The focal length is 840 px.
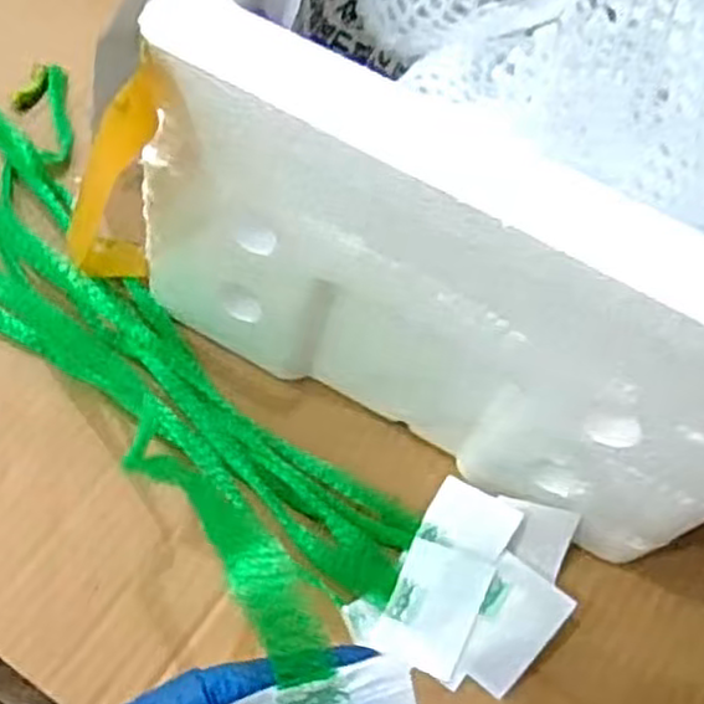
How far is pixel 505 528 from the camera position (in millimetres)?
414

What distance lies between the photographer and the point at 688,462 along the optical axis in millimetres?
354

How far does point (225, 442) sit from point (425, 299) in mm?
126

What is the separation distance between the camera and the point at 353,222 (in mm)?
345

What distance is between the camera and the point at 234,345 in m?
0.452

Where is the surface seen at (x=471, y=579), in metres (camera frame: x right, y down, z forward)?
(0.055, 0.109, 0.400)

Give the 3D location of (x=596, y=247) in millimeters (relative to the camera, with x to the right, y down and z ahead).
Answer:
(78, -31, 310)

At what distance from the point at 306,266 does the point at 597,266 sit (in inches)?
4.83

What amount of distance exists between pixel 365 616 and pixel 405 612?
0.019m

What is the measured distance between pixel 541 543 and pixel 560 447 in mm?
59

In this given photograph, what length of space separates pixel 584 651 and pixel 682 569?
0.223ft

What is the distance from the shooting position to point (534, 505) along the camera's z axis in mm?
416

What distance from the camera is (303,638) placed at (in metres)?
0.193

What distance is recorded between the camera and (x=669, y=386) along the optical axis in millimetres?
329

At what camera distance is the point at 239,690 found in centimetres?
19.3

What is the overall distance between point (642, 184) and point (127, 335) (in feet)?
0.812

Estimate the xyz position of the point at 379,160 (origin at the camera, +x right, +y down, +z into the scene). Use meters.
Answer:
(0.006, -0.063, 0.318)

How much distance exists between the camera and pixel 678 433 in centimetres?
34.5
